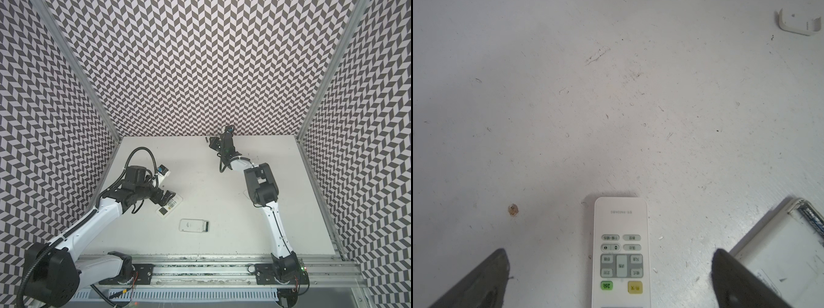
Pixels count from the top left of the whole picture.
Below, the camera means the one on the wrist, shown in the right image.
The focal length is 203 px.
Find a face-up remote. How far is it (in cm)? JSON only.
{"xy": [620, 218], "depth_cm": 20.5}
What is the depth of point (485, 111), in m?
0.25
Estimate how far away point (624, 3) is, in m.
0.30
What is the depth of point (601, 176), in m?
0.23
